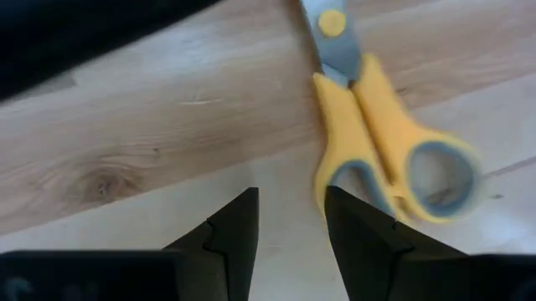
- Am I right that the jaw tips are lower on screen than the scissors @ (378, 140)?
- yes
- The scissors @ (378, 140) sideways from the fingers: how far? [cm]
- 3.7 cm to the right
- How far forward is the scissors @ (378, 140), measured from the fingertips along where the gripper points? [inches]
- 0.6 in
